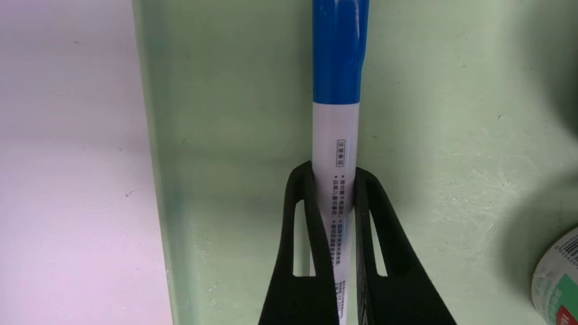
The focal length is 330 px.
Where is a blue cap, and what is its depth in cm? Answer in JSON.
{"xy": [339, 16], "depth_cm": 11.2}
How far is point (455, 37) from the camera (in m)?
0.111
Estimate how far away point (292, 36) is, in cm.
11.5
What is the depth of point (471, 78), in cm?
11.6
